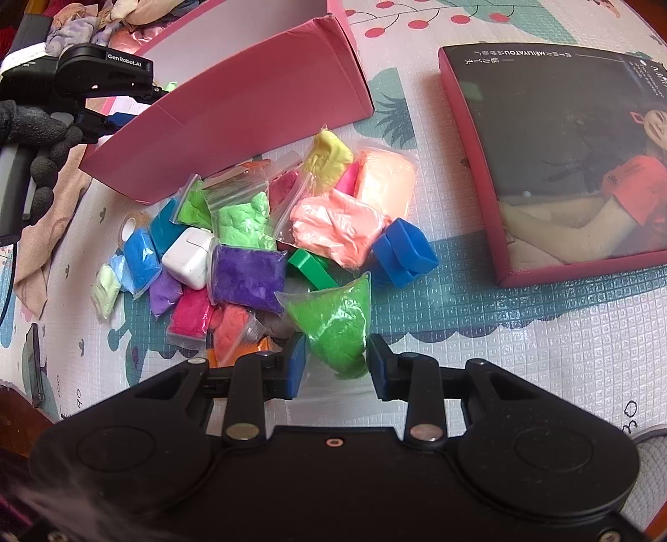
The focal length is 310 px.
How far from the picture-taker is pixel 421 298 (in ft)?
0.638

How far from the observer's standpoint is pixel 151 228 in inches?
10.56

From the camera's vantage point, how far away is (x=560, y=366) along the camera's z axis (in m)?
0.153

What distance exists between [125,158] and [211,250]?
0.141 m

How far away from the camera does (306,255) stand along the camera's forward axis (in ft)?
0.619

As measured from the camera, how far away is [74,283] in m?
0.354

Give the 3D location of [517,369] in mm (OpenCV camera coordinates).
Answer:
(114, 62, 163)

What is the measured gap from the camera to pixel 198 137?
0.762 ft

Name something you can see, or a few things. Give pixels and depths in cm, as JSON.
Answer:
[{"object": "play mat", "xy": [520, 355], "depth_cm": 16.4}]

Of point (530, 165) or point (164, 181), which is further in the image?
point (164, 181)

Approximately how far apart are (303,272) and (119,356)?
0.849ft

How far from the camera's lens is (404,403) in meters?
0.181

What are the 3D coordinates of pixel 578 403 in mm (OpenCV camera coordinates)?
(159, 88, 141)

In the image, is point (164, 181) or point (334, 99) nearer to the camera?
point (334, 99)

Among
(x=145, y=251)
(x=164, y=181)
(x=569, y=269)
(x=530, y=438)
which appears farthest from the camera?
(x=164, y=181)

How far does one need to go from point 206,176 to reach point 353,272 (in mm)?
194

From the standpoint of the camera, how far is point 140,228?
0.260m

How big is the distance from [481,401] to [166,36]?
46.5cm
